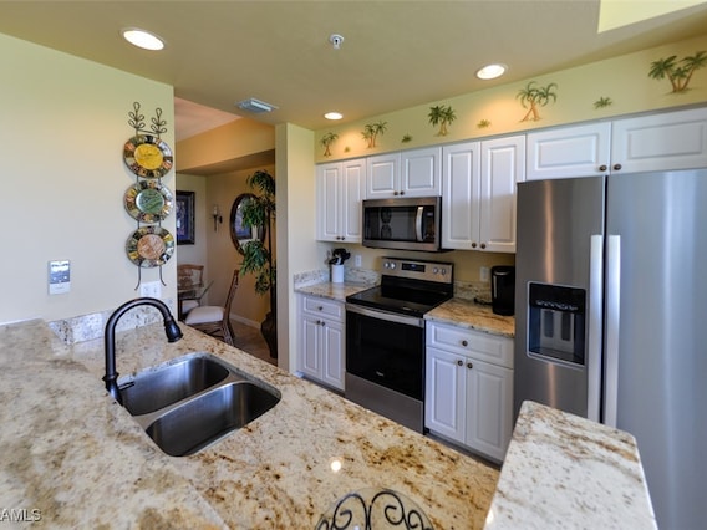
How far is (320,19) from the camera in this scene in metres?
1.47

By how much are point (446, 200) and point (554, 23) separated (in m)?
1.18

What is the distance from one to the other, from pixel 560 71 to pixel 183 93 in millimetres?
2366

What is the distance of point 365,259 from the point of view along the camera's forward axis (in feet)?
11.1

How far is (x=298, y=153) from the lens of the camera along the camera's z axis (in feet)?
10.3

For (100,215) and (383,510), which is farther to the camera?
(100,215)

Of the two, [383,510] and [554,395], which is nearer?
[383,510]

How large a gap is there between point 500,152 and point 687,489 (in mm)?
1915

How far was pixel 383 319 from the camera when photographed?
2494mm

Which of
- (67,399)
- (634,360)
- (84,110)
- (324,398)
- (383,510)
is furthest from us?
(84,110)

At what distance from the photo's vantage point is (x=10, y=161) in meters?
1.62

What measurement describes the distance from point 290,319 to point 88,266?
1.61 m

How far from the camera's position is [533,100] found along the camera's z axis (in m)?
2.09

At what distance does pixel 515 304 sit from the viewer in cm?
185

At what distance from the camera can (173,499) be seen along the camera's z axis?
22.7 inches

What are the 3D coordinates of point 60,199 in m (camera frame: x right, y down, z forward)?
(-1.53, -0.34, 1.78)

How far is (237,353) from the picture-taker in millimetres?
1584

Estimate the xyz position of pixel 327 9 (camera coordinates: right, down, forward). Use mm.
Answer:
(-105, -1056, 1406)

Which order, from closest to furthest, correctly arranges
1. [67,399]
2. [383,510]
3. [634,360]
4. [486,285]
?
[383,510] → [67,399] → [634,360] → [486,285]

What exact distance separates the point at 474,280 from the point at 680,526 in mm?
1663

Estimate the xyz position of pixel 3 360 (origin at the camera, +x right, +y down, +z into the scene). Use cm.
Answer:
(-124, 34, 120)

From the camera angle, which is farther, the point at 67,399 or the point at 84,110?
the point at 84,110

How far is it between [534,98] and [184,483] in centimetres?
248
